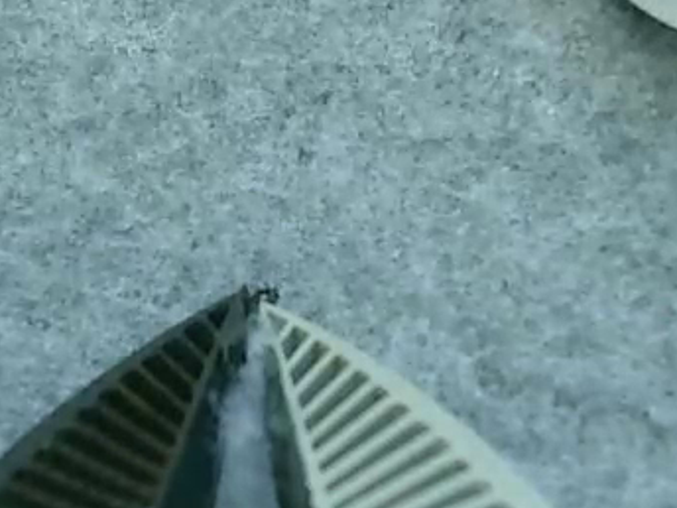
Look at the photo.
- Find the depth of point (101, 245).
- around 13.7 centimetres
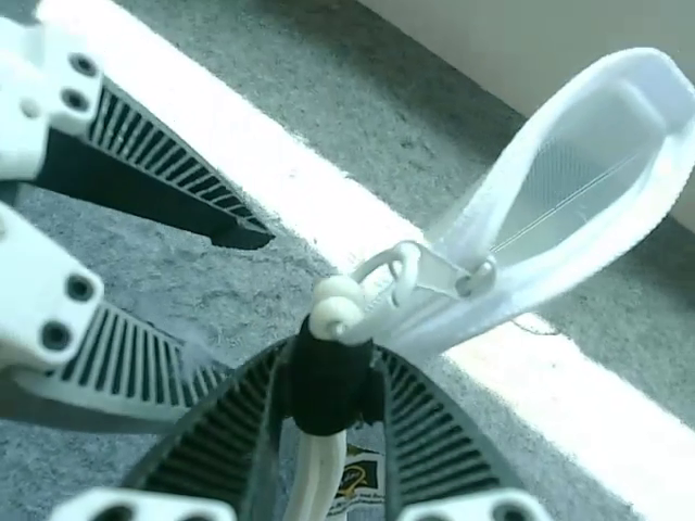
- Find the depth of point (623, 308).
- around 39.0 centimetres
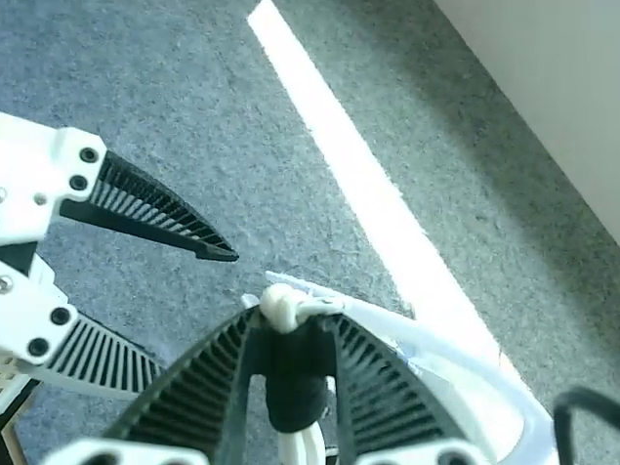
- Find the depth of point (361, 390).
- around 9.3 centimetres
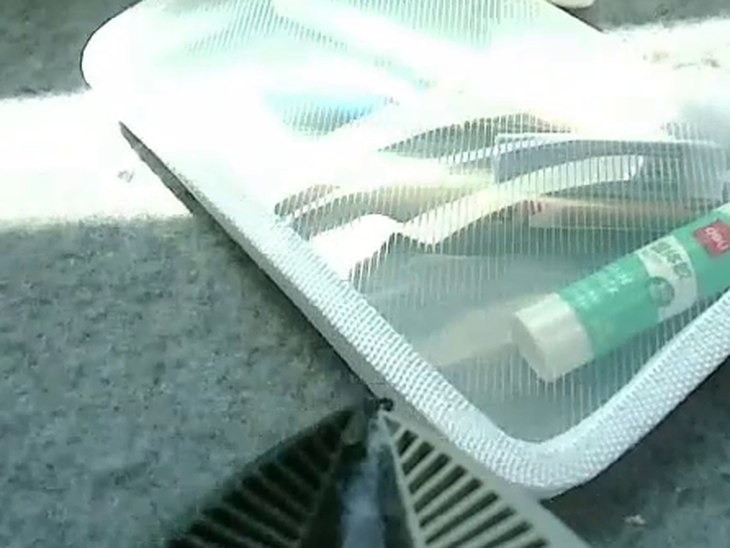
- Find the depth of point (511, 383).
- around 18.5 centimetres
